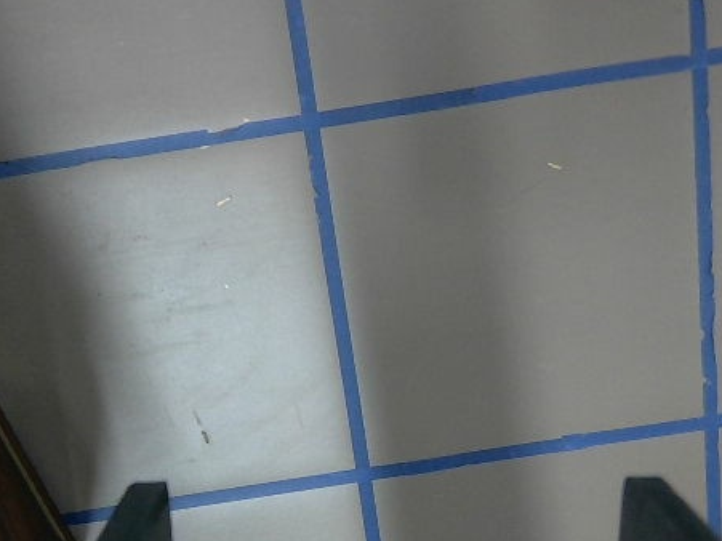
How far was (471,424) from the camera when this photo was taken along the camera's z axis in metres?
0.499

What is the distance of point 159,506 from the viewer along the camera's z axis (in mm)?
130

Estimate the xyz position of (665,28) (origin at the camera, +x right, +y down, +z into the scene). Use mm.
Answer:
(181, -144, 460)

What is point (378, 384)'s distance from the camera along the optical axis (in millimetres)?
491

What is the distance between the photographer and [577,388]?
0.498 meters

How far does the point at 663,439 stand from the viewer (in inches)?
19.97

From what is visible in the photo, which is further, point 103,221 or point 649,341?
point 649,341

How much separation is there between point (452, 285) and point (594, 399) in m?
0.125

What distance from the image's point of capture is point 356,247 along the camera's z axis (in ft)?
1.556

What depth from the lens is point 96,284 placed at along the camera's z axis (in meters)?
0.470

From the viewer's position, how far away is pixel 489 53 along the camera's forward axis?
0.458m

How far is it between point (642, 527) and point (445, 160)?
354 millimetres

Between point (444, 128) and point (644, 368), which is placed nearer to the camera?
point (444, 128)

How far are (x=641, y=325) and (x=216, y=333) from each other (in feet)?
0.905

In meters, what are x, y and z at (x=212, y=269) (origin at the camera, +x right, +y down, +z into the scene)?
(-0.094, 0.000, 0.472)

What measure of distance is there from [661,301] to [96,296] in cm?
36.3

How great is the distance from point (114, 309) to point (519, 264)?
26.0 centimetres

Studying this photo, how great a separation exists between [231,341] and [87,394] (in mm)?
101

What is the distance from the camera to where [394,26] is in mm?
452

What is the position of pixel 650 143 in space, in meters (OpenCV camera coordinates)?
(0.178, -0.078, 0.472)

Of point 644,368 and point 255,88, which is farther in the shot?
point 644,368
